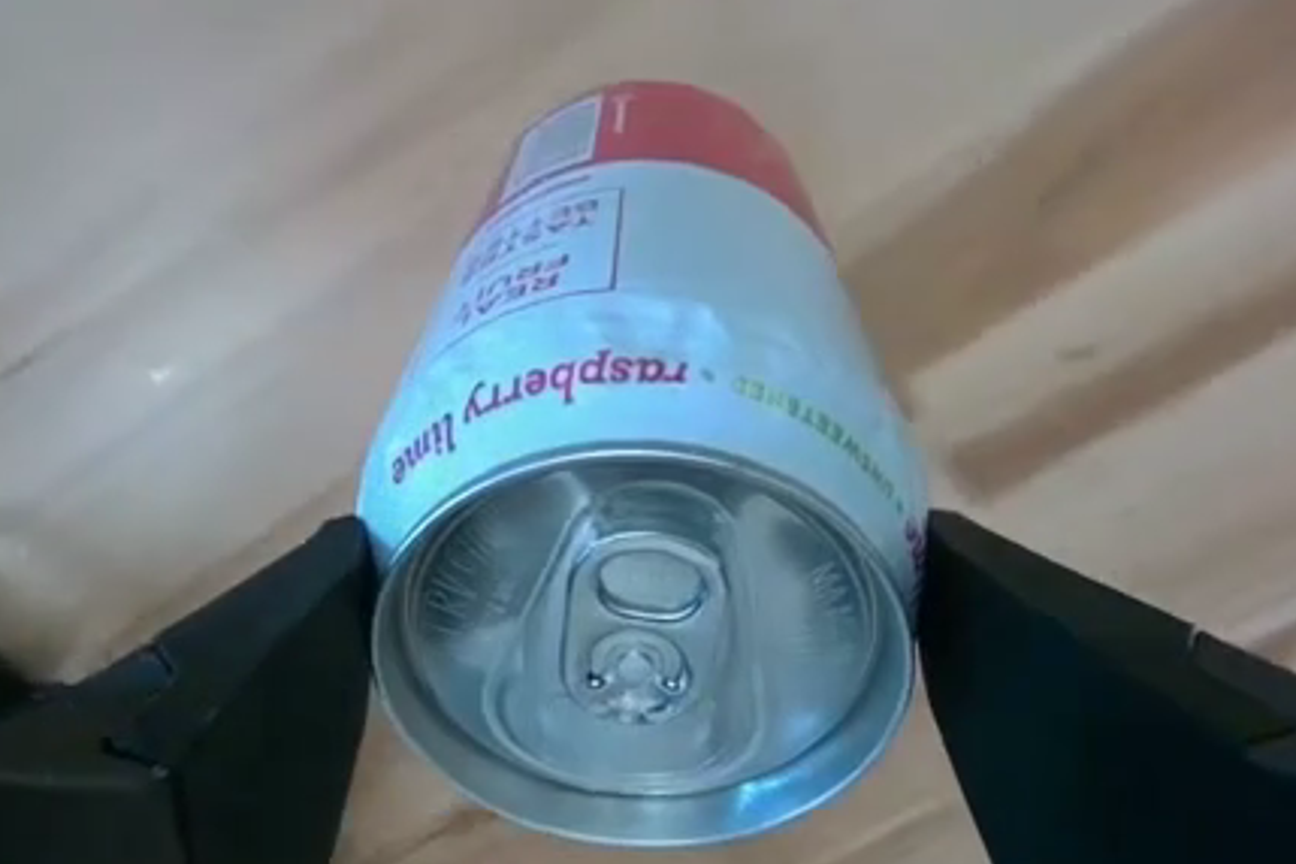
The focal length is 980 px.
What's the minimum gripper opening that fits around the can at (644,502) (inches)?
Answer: It measures about 2.3 in.
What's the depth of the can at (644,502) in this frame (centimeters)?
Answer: 9.6 cm.
